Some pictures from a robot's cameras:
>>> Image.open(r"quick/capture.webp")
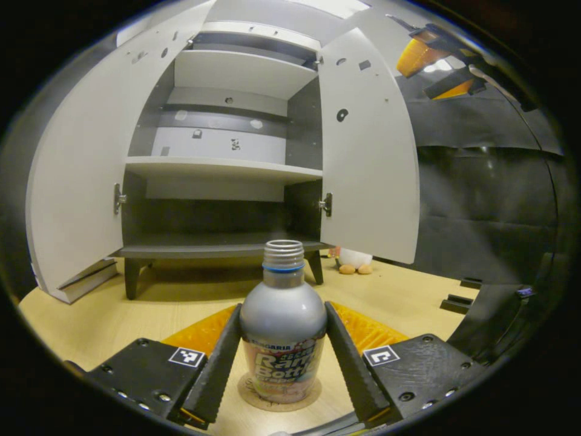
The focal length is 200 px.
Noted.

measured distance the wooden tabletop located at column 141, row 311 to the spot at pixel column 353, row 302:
0.44 meters.
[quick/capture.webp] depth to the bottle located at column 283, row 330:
0.09 meters.
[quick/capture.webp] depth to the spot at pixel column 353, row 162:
0.37 meters.
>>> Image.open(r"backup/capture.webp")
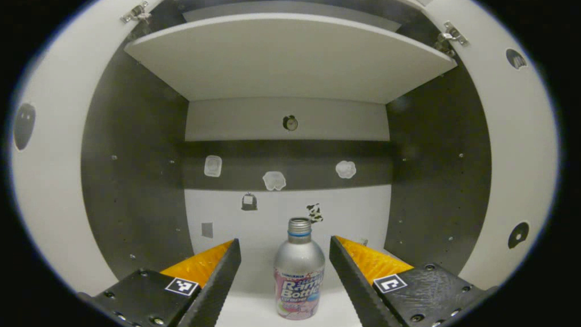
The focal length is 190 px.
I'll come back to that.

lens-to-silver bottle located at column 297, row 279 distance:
0.16 meters.
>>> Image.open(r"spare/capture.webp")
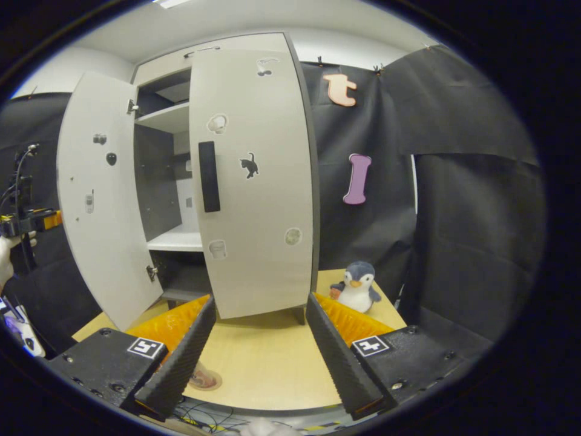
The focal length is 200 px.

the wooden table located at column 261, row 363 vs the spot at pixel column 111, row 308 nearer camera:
The spot at pixel column 111, row 308.
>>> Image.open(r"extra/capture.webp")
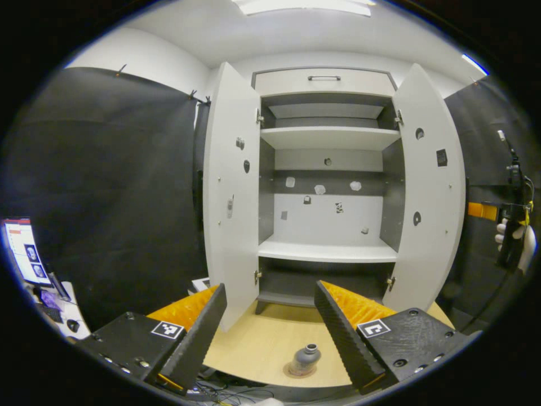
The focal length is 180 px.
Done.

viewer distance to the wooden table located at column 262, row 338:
0.43 meters.
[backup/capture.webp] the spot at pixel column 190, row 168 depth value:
0.33 meters.
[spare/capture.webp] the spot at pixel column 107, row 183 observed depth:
0.31 meters.
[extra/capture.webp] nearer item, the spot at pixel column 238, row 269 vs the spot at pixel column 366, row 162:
The spot at pixel column 238, row 269.
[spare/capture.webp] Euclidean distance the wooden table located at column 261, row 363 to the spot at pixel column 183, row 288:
0.39 meters.
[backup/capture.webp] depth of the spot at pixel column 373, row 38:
0.16 meters.
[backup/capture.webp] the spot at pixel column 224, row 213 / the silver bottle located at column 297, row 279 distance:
0.23 meters.
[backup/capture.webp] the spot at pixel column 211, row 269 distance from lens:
0.09 meters.
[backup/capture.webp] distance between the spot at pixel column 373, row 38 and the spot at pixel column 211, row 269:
0.31 meters.
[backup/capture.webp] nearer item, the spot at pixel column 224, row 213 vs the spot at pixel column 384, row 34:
The spot at pixel column 384, row 34.
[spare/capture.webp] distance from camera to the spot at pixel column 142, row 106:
0.39 meters.
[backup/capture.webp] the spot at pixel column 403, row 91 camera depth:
0.31 meters.
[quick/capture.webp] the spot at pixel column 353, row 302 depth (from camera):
0.38 meters.
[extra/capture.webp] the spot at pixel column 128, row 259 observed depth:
0.67 meters.
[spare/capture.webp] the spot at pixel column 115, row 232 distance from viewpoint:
0.34 meters.
